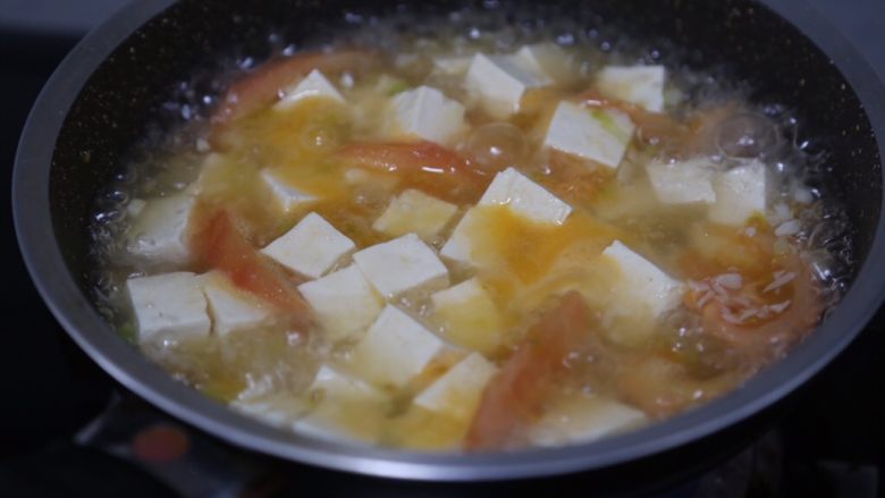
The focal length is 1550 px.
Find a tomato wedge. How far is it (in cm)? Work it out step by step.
Pixel: (284, 77)
Opposite edges: (212, 117), (370, 52)
Size in pixels = sqrt((370 - 212)**2 + (117 - 52)**2) = 171 px
True size ~ 5.3 cm
Depth = focal length * true size / size in pixels = 1550 * 5.3 / 171 = 48.0 cm
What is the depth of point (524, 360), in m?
0.389
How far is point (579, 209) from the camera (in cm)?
43.3
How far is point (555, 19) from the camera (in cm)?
50.7
